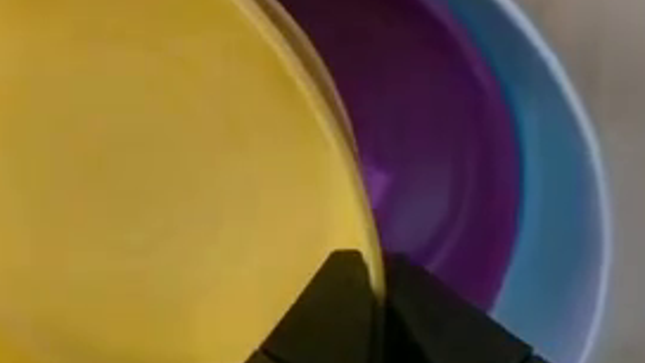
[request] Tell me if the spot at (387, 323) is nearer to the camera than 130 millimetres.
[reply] yes
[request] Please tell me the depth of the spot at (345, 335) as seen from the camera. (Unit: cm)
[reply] Around 7.9 centimetres.
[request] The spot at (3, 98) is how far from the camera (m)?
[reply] 0.140 metres, roughly.
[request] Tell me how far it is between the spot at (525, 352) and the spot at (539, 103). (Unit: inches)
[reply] 3.7 inches or so.
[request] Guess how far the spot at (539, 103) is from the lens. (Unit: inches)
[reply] About 6.3 inches.
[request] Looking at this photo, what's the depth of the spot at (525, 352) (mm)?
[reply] About 76 millimetres from the camera.
